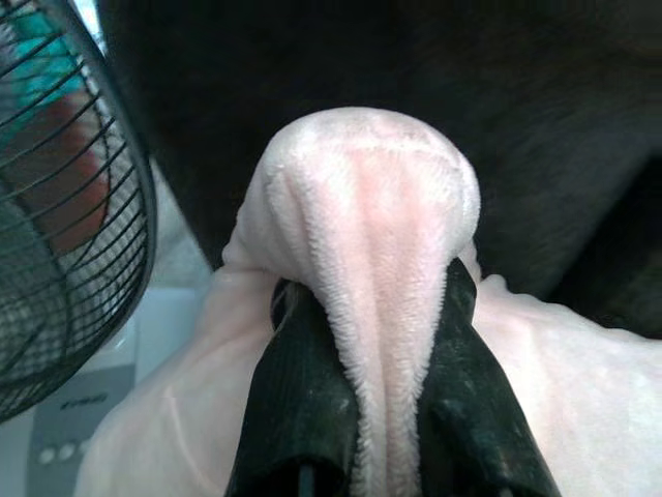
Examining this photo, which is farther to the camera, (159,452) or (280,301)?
(159,452)

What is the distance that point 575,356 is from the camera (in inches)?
4.34

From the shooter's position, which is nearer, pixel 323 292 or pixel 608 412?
pixel 323 292

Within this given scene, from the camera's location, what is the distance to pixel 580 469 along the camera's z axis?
9.4 cm

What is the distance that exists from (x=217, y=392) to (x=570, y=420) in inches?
3.58

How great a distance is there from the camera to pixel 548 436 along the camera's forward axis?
0.318ft

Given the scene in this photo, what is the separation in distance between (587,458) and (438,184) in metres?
0.08

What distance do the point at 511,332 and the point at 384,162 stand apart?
72mm

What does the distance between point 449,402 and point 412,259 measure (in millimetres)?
20

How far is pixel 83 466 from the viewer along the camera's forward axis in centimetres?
12.3

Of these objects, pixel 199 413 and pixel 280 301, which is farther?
pixel 199 413

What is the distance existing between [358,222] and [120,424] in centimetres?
10.6

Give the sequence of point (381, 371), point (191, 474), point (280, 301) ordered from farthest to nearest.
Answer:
point (191, 474) → point (280, 301) → point (381, 371)

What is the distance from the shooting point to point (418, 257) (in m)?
0.06

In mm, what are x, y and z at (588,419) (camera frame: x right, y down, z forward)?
(61, 42, 101)

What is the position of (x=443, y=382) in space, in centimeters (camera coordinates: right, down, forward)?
(1.5, 1.9, 5.7)

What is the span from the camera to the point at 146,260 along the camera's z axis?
0.23 metres

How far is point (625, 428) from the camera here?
100 mm

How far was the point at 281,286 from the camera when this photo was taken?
0.09m

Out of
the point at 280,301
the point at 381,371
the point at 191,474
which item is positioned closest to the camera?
the point at 381,371

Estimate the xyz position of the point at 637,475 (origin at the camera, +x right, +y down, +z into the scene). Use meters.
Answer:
(0.068, 0.052, 0.095)

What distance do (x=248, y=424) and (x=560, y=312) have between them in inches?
4.05

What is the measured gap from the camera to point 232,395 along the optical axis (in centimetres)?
11.6
